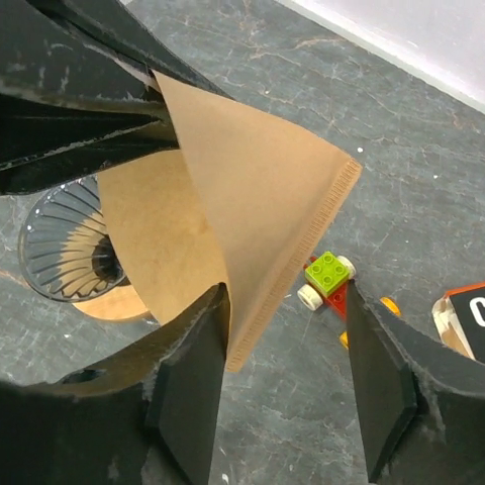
### How much does the wrist need to advance for the fingertips to be even with the brown paper coffee filter near x=283, y=176?
about 3.6 cm

### aim check on the brown paper coffee filter near x=283, y=176, tolerance 1 cm
no

